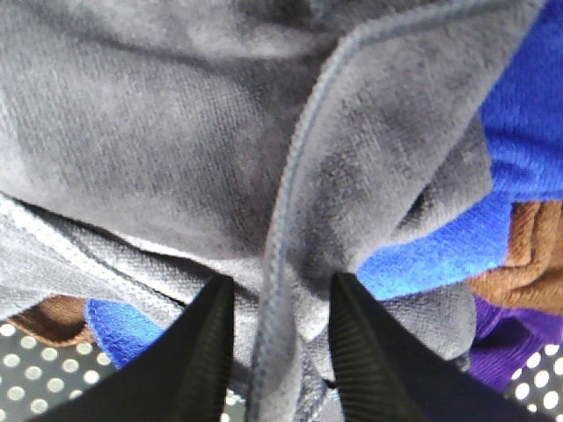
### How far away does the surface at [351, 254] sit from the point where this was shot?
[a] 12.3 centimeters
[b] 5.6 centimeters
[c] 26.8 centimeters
[a]

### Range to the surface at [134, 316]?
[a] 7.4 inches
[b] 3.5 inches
[a]

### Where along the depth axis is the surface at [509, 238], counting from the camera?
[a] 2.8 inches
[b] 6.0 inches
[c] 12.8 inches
[b]

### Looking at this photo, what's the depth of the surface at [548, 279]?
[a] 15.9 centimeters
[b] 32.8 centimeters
[a]

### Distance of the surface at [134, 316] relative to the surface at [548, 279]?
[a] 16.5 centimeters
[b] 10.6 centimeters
[a]

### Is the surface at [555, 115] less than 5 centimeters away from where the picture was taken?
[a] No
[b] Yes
[a]

